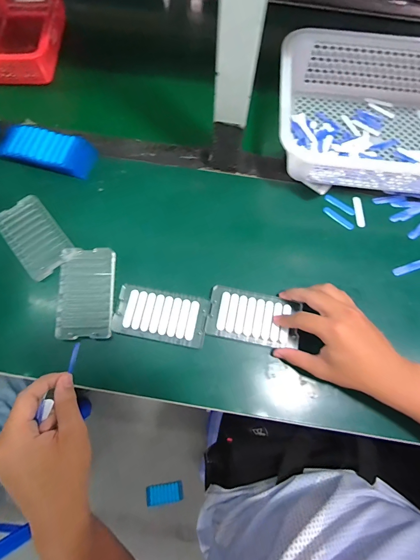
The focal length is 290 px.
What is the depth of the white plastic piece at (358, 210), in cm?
44.2
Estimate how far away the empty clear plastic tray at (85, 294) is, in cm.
38.5
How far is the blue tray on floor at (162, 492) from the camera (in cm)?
96.0
